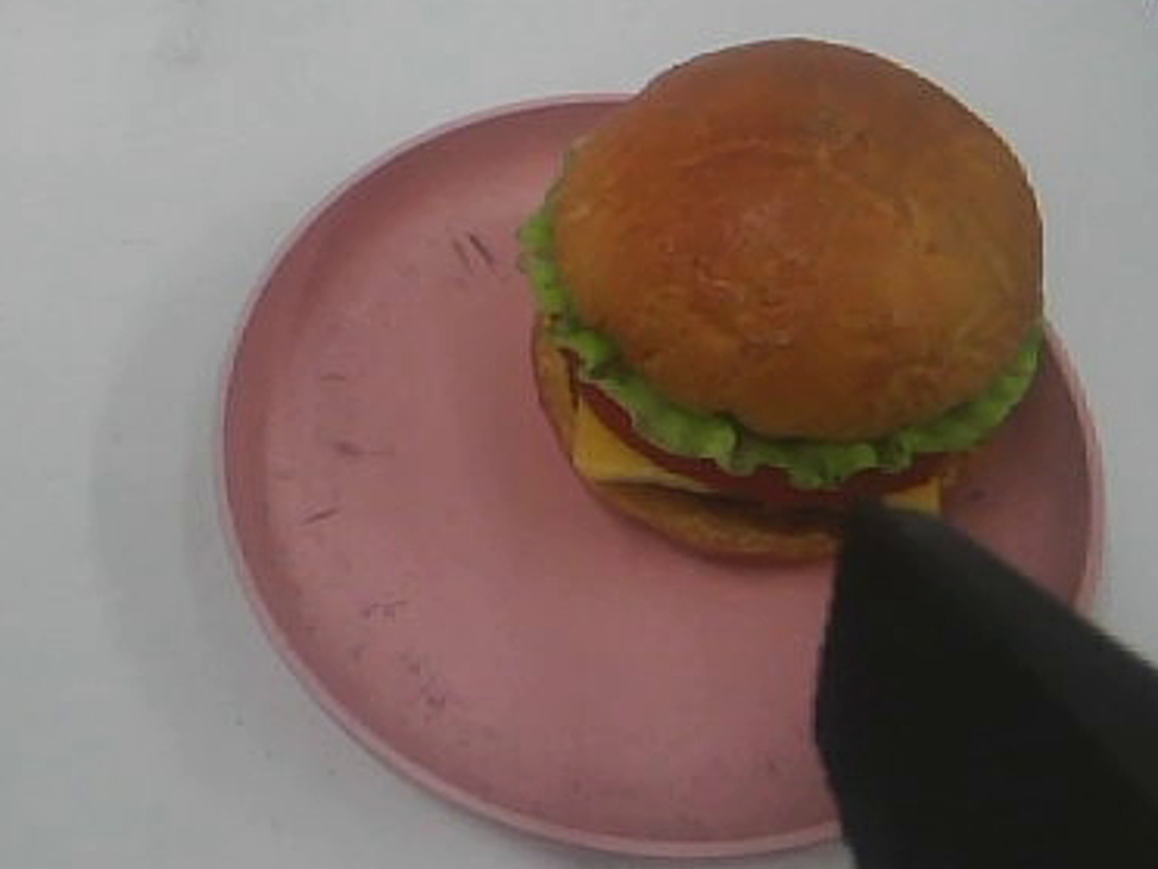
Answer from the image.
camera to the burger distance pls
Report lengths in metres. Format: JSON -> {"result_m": 0.319}
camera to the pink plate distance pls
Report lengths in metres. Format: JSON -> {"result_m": 0.356}
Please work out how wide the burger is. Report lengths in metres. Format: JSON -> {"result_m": 0.108}
